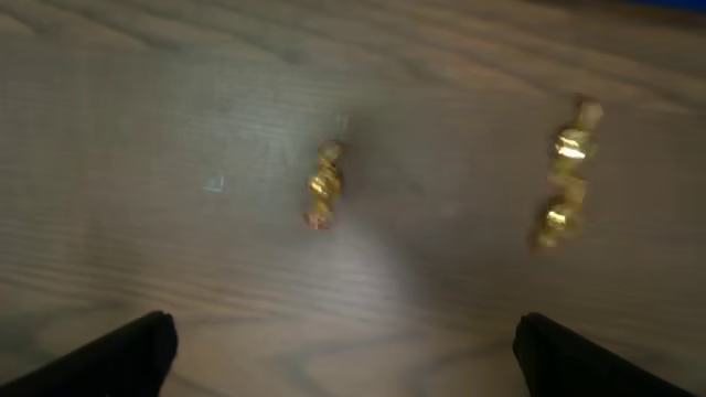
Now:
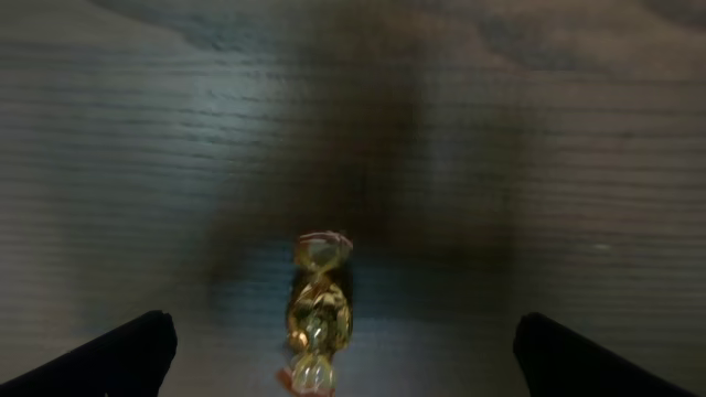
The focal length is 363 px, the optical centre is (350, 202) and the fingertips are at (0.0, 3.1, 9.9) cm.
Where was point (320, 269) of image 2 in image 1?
[328, 159]
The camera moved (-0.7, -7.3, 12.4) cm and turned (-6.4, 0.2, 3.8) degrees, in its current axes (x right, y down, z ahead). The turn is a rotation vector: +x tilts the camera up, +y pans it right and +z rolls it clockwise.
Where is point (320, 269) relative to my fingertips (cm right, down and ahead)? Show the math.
Same point in image 1: (328, 159)
Lens distortion: small
With the camera's turn undone = (328, 159) rotated by (6.4, -0.2, -3.8) degrees = (322, 119)
Shift in y = 119 - 269 = -150 px
Pixels from centre = 119 - 202 = -83 px
Depth = (focal length * move down - pixels from centre * move ahead) / shift = (363 * (-7.3) - (-83) * 12.4) / (-150) = (-2649.9 - (-1029.2)) / (-150) = -1620.7 / (-150) = 10.8 cm
Right of the camera = (x - centre x) * depth / focal length = (320 - 350) * 10.8 / 363 = -0.9 cm
Down from the camera = (y - centre y) * depth / focal length = (269 - 202) * 10.8 / 363 = 2.0 cm
From the fingertips = (right, down, depth) - fingertips = (-0.9, 2.0, 10.8) - (0.0, 3.1, 9.9) = (-0.9, -1.1, 0.9) cm
Between the fingers? maybe
